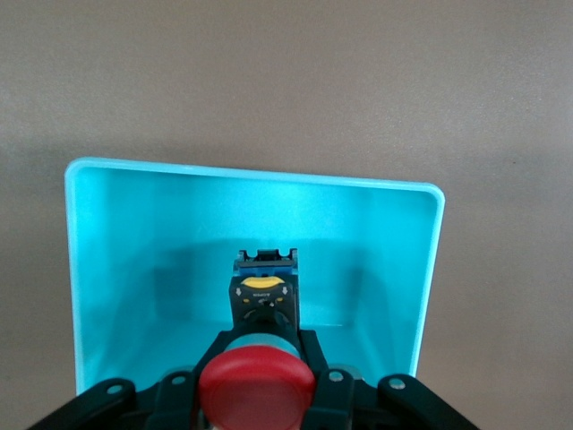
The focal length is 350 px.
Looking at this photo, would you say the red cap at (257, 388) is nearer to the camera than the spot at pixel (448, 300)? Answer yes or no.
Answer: Yes.
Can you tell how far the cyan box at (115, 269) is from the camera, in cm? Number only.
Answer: 16.0
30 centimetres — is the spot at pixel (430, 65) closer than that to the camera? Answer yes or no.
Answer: Yes.
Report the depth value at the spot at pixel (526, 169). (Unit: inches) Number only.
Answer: 8.0
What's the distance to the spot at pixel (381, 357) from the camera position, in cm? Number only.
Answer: 17.6
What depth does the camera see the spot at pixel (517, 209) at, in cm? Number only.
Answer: 20.9
